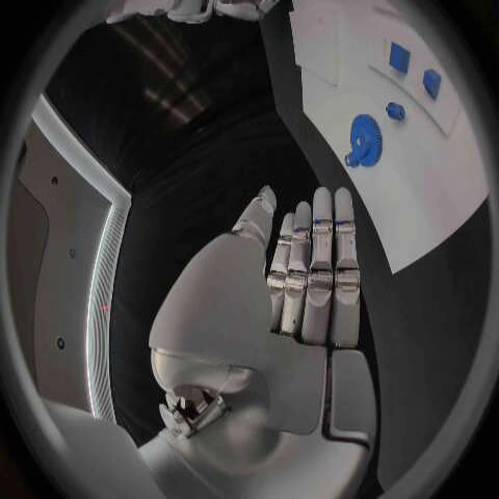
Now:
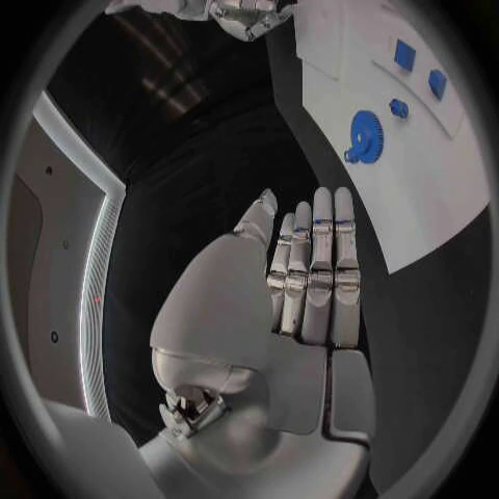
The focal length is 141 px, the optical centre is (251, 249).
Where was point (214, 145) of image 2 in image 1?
[218, 153]
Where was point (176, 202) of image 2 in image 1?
[181, 210]
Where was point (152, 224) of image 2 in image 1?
[158, 232]
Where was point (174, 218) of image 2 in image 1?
[179, 226]
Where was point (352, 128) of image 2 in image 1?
[352, 132]
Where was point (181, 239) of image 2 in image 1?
[187, 246]
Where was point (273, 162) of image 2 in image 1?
[276, 168]
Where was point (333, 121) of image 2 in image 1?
[332, 126]
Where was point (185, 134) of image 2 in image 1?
[189, 143]
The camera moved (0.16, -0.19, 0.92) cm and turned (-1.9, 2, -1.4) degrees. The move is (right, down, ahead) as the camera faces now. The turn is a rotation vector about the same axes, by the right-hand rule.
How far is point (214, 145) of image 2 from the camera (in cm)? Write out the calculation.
Same point in image 1: (218, 153)
Lens distortion: too large to triangulate
Depth by eye ~ 91.5 cm
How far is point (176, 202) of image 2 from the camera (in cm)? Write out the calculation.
Same point in image 1: (181, 210)
Lens distortion: too large to triangulate
Depth by eye ~ 89.3 cm
